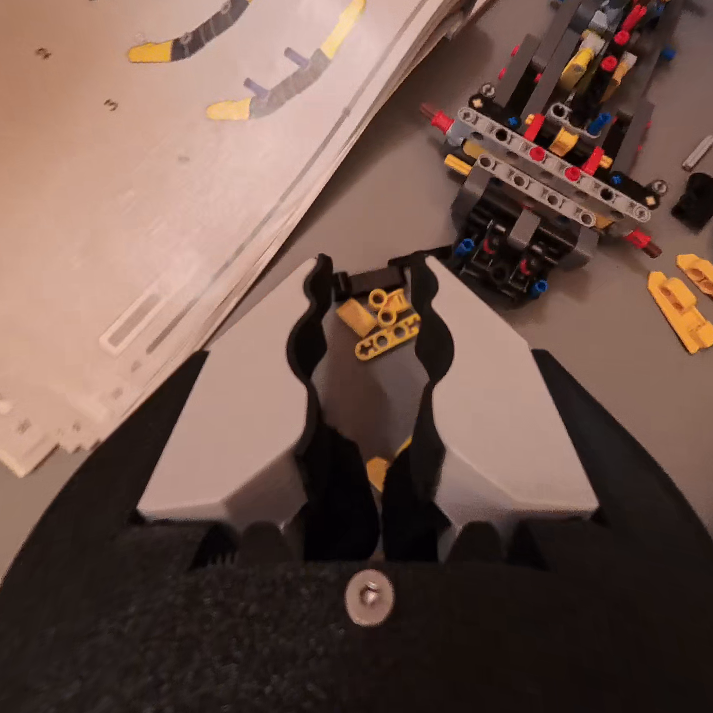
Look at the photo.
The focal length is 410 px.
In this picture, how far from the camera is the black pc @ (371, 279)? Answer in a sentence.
It's roughly 6.4 in from the lens.
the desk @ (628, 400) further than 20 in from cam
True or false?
False.
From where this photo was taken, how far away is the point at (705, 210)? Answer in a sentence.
I'd say 7.1 in.
